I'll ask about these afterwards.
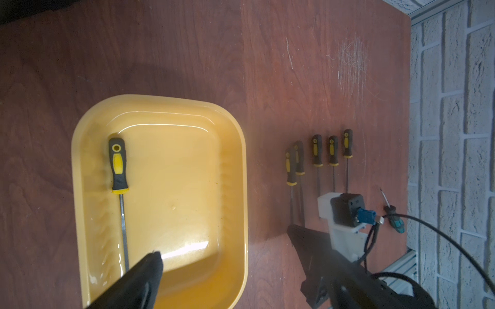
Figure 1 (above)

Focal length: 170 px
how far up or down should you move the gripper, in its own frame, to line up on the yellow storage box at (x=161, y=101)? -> Up: 5.5 cm.
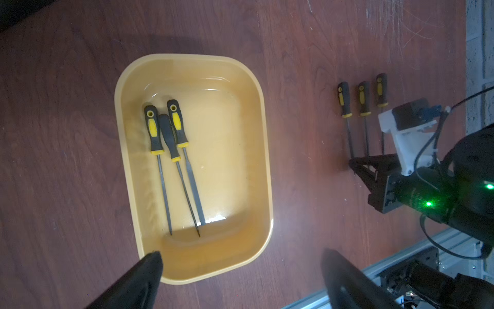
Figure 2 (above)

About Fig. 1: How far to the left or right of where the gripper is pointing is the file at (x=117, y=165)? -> Left: 14.7 cm.
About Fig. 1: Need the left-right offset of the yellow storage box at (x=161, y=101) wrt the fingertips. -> Left: 8.7 cm.
